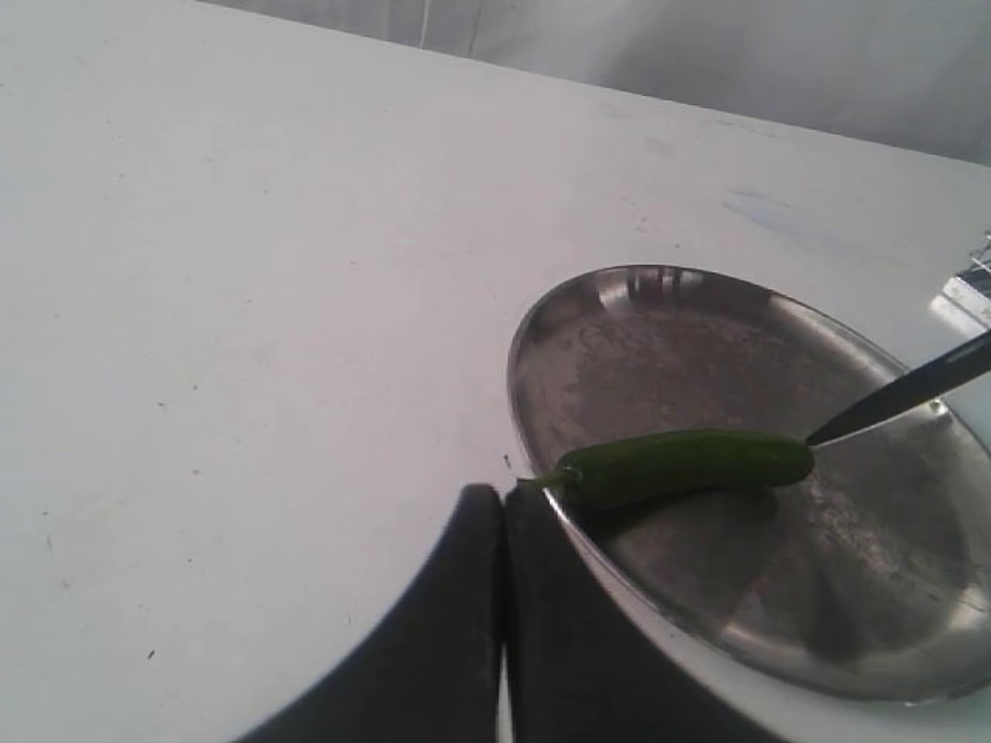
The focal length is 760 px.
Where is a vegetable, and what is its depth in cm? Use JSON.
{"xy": [617, 472], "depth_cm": 29.5}
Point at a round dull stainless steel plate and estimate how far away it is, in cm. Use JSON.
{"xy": [841, 581], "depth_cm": 30.7}
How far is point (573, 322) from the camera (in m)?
0.400
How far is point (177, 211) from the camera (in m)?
0.383
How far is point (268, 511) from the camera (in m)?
0.260
